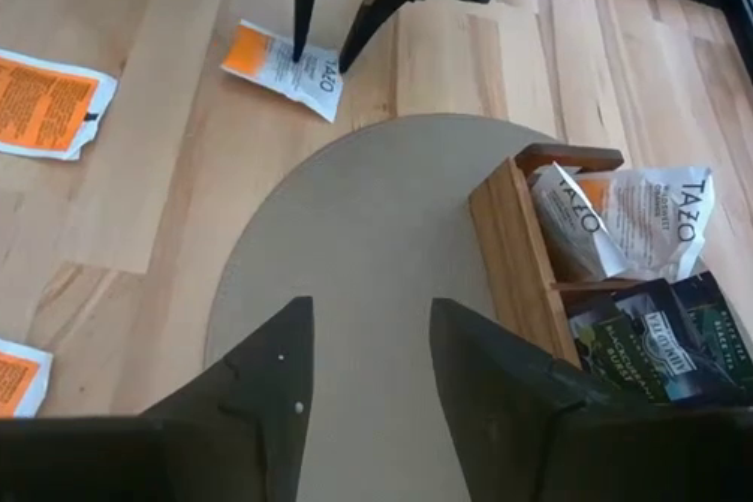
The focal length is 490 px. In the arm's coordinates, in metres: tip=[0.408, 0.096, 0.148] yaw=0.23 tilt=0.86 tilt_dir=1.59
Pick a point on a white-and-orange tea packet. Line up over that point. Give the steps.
White-and-orange tea packet: pixel (258, 60)
Going straight down, the gripper lands at: (281, 409)
Offset right in the image: about -0.029 m
Offset up in the image: about 0.222 m
Image right, in the arm's axes = (cos(yaw), sin(yaw)) = (cos(0.23), sin(0.23)) = (0.974, 0.228)
Image up, in the arm's axes = (-sin(yaw), cos(yaw)) = (-0.228, 0.974)
Move = offset right * image right + offset up * image up = -0.029 * (0.974, 0.228) + 0.222 * (-0.228, 0.974) = (-0.079, 0.210) m
Target = tip + move = (0.408, 0.096) + (-0.079, 0.210) = (0.329, 0.306) m
Distance to move = sqrt((-0.079)^2 + 0.210^2) = 0.224 m
Lined up already (within 0.02 m)? 0.224 >= 0.02, so no
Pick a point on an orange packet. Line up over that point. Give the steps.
Orange packet: pixel (26, 104)
Going straight down, the gripper lands at: (281, 409)
Offset right in the image: about -0.156 m
Offset up in the image: about 0.158 m
Image right, in the arm's axes = (cos(yaw), sin(yaw)) = (cos(0.23), sin(0.23)) = (0.974, 0.228)
Image up, in the arm's axes = (-sin(yaw), cos(yaw)) = (-0.228, 0.974)
Move = offset right * image right + offset up * image up = -0.156 * (0.974, 0.228) + 0.158 * (-0.228, 0.974) = (-0.188, 0.118) m
Target = tip + move = (0.408, 0.096) + (-0.188, 0.118) = (0.220, 0.214) m
Distance to move = sqrt((-0.188)^2 + 0.118^2) = 0.222 m
Lined up already (within 0.02 m)? 0.222 >= 0.02, so no
